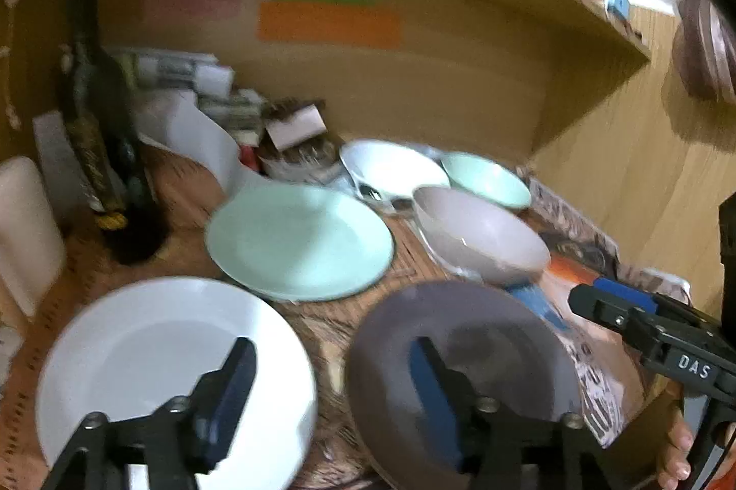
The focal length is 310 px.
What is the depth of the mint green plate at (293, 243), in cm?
30.2
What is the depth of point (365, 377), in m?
0.188
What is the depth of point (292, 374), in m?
0.185
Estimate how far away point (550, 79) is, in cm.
40.5
